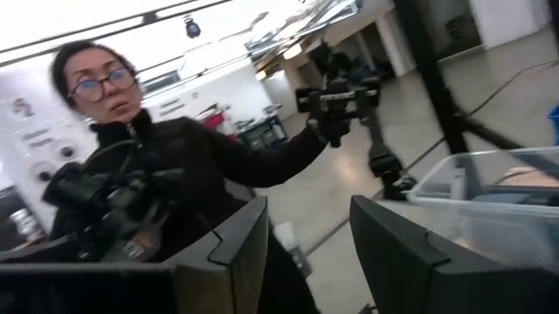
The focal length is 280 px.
camera to pixel column 246, row 269 distance pls Answer: It's 7 cm away.
Tell me the distance from the viewpoint to pixel column 53, row 156. Answer: Roughly 214 cm from the viewpoint.
Estimate, in the real 3D scene, the distance from pixel column 419, row 269 to pixel column 246, row 269. Answer: About 4 cm apart.
Between pixel column 507, row 230 and pixel column 7, row 61, how far is it? Answer: 284 cm
How long would a straight line from pixel column 410, row 249 to pixel column 9, row 59 be? Answer: Just about 278 cm.
Out of pixel column 410, row 249 and pixel column 9, row 59, which one is the farther away? Answer: It's pixel column 9, row 59.
